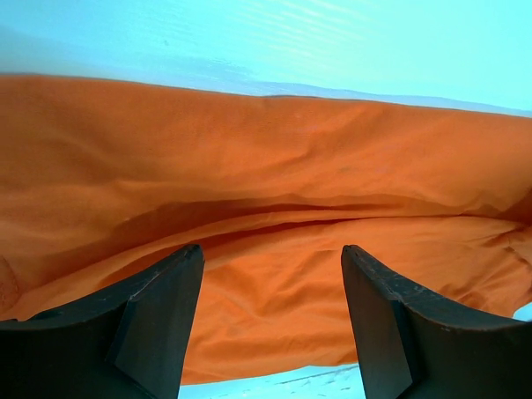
Input: Suppose you drive the end effector forward by 73 millimetres. Would you still come up short of the orange cloth at (121, 173)?
Output: no
Input: Side of the orange cloth at (121, 173) with respect to the end effector: left or right?
Output: left
